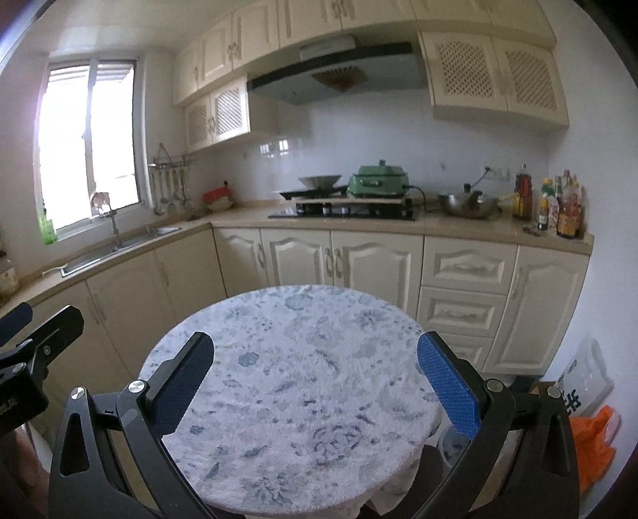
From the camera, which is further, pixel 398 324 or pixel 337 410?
pixel 398 324

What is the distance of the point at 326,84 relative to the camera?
1.090 metres

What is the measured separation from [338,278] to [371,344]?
2.282 feet

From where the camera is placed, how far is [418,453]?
0.210 m

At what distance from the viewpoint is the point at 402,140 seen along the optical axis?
1.208m

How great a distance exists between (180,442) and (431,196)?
143.3 centimetres

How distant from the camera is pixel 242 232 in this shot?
4.228 feet

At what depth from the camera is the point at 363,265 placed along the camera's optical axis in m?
1.021

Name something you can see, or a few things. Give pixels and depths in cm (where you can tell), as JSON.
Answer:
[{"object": "orange plastic bag", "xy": [594, 443]}, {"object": "small round desk", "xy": [295, 391], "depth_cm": 32.7}, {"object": "white printed bag", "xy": [584, 379]}]

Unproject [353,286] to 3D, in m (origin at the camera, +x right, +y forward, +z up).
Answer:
(0.180, 1.079, -0.102)

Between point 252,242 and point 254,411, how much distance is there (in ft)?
3.489

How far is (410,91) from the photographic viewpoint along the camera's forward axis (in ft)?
3.512

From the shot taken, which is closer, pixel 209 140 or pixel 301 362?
pixel 301 362

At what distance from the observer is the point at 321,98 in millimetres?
1325

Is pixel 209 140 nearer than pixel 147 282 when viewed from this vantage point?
No

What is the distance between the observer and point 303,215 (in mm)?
1173

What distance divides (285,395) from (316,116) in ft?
5.134

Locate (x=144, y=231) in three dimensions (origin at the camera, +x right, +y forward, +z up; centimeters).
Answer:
(-117.6, 142.2, 21.7)
